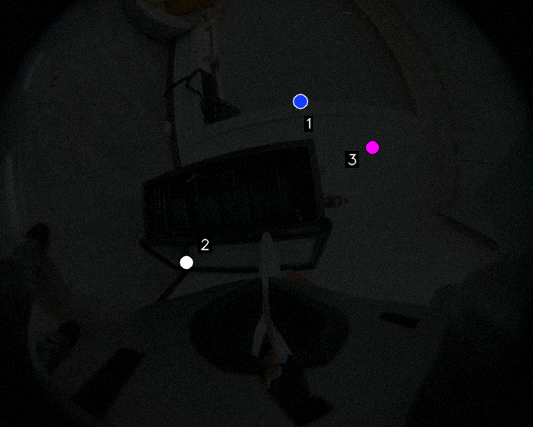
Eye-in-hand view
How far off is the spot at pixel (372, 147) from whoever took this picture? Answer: ~0.693 m
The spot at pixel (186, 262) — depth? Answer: ~0.777 m
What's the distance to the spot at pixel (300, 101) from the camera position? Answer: ~0.719 m
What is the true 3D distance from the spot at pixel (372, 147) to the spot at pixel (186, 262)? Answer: ~1.587 m
